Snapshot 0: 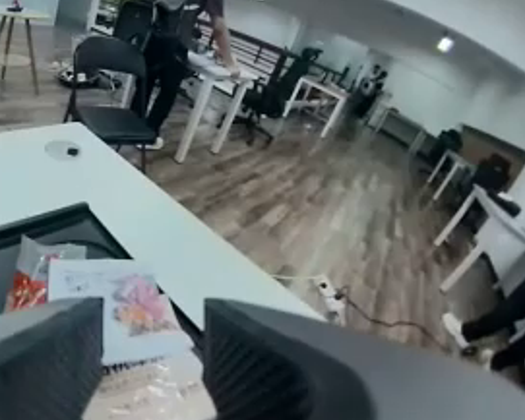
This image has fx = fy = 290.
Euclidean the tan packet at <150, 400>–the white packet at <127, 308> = 0.06 m
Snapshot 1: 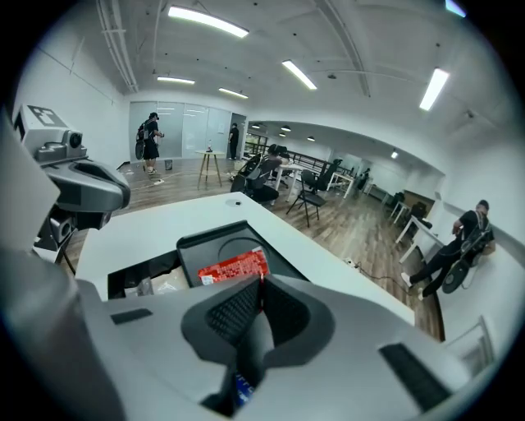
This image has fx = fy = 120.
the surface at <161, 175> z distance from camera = 2.59 m
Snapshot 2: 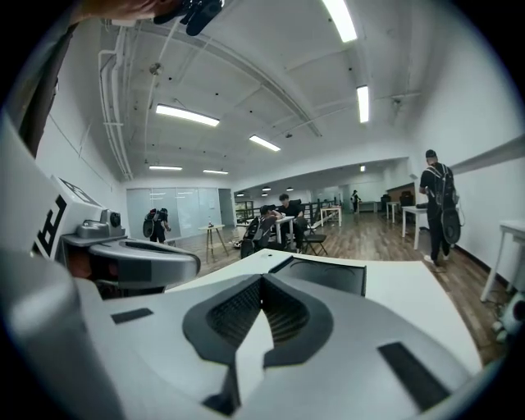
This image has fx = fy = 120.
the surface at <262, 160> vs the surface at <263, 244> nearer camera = The surface at <263, 244>
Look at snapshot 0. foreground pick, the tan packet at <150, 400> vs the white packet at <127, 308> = The tan packet
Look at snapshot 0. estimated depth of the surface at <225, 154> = 2.57 m
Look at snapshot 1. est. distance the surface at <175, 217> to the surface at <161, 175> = 3.39 m
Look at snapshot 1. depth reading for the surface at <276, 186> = 2.05 m
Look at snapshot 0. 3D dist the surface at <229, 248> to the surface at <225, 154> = 2.22 m
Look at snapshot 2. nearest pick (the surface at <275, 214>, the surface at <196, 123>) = The surface at <275, 214>
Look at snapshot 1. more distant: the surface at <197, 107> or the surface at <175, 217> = The surface at <197, 107>
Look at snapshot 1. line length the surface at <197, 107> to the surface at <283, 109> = 3.41 m
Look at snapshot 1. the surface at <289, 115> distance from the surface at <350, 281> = 5.31 m
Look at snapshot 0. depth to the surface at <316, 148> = 4.00 m
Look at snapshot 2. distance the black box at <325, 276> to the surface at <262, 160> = 5.68 m
